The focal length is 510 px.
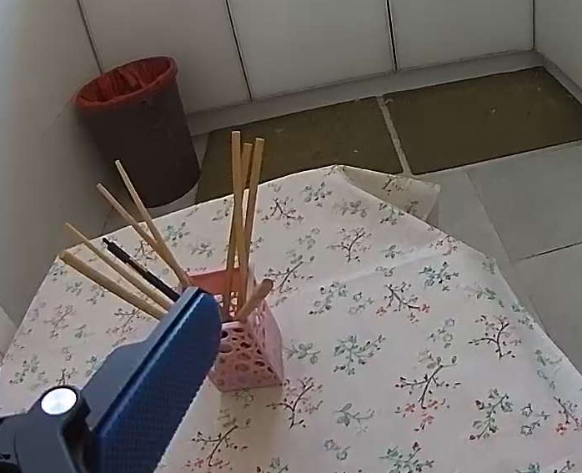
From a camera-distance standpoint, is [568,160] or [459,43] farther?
[459,43]

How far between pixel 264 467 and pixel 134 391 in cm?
38.9

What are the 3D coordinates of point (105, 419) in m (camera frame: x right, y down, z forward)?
(-0.034, 0.032, 0.083)

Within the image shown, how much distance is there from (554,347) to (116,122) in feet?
3.24

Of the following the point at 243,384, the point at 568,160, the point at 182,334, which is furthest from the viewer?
the point at 568,160

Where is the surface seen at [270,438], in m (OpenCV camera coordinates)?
(-0.028, 0.187, 0.456)

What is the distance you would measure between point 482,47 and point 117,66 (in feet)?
3.35

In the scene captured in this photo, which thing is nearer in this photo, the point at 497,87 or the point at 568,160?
the point at 568,160

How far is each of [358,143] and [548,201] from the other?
1.643 ft

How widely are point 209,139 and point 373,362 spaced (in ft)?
3.57

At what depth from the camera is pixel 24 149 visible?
0.95m

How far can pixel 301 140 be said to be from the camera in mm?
1330

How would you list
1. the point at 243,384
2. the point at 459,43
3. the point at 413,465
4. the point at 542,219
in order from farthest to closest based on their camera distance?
the point at 459,43 → the point at 542,219 → the point at 243,384 → the point at 413,465

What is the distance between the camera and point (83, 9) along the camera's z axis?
3.957 feet

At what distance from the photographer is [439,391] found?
0.44m

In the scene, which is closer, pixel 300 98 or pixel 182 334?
pixel 182 334

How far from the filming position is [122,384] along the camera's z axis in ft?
0.30

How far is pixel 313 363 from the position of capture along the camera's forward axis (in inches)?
19.96

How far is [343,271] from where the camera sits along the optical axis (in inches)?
23.28

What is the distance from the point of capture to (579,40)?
0.99m

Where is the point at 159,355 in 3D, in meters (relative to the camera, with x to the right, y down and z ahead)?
(-0.027, 0.024, 0.099)

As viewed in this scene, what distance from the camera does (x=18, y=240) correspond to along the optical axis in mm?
900

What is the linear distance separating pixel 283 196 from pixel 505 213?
50.0 cm
